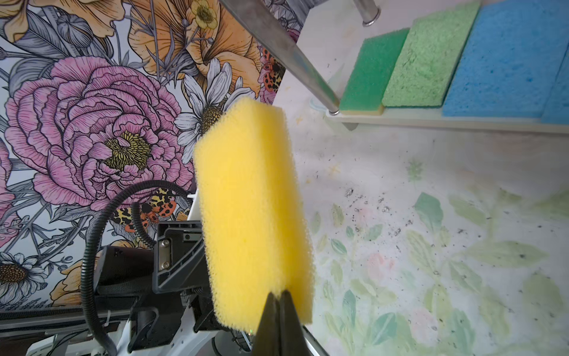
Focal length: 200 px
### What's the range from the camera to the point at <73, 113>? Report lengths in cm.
42.2 cm

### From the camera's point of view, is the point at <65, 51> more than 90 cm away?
no

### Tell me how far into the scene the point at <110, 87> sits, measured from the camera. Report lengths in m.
0.443 m

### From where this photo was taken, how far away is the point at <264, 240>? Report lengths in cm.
9.5 cm

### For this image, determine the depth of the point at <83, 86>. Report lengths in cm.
41.9 cm

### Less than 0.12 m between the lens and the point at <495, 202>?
no

